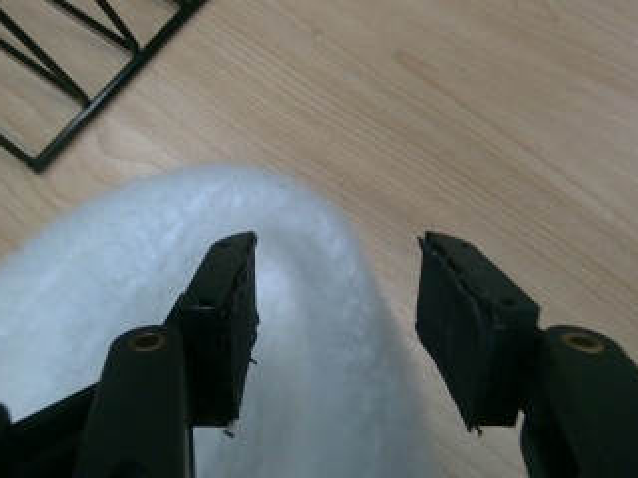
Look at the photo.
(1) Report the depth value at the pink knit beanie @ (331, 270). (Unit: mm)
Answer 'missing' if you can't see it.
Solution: missing
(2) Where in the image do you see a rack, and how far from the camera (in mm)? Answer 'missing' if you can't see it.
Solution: (50, 68), 176 mm
